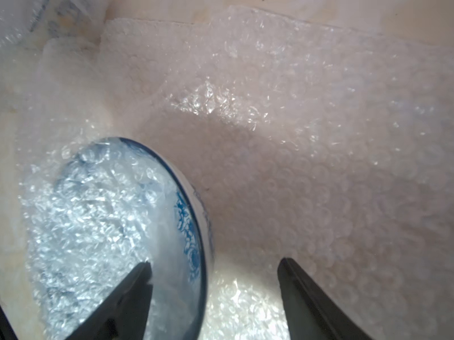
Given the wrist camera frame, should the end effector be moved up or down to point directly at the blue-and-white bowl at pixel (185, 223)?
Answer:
up
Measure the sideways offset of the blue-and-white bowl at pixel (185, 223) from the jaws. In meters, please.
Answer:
0.015 m left
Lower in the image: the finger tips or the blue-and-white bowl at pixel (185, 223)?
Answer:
the finger tips
